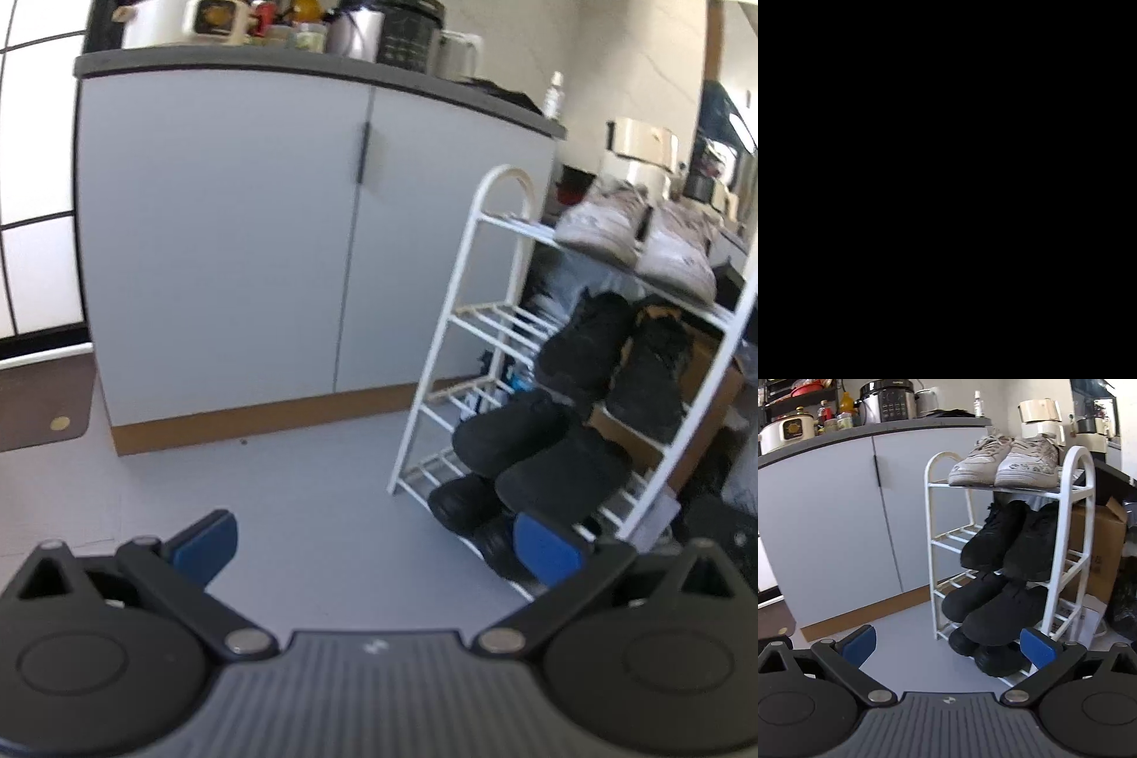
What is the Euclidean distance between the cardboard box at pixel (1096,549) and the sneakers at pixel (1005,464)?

It's about 20.3 inches.

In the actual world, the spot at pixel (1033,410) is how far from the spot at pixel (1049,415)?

About 3.1 inches.

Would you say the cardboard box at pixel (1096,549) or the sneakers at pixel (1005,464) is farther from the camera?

It's the cardboard box.

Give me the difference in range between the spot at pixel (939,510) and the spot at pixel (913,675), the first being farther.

Around 7.2 inches deeper.

